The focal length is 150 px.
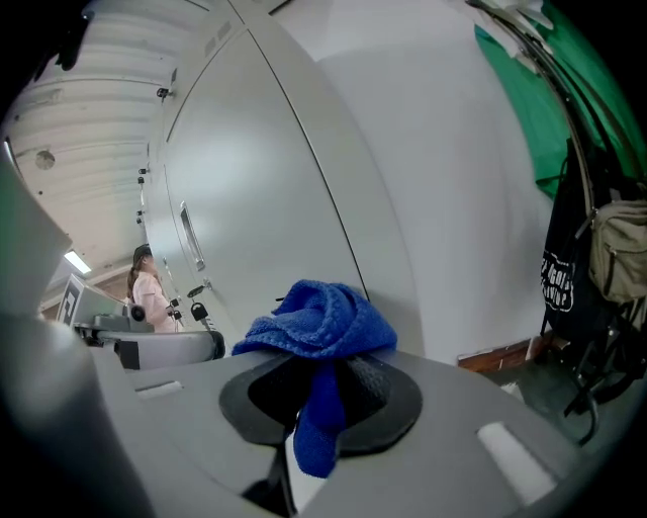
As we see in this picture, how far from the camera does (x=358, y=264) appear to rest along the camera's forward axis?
89mm

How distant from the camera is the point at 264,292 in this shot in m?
0.13

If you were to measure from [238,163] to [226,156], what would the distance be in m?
0.02

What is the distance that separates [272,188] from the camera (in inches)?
3.82

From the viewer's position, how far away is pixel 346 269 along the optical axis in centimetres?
9.1

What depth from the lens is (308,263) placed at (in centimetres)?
10.2

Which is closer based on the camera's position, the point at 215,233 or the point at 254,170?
the point at 254,170

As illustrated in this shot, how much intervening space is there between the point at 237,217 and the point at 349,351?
0.14 metres

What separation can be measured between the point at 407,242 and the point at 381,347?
69mm

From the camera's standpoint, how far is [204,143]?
0.387ft

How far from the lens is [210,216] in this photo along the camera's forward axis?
0.467ft

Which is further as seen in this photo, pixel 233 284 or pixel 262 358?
pixel 233 284

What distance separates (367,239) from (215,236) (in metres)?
0.16

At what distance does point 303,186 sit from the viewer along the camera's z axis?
0.285 feet

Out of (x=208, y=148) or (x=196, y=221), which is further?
(x=196, y=221)

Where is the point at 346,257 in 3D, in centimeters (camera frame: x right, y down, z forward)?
(1.4, -0.2, 8.9)

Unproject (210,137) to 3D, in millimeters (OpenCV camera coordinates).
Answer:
(-117, -129, 111)
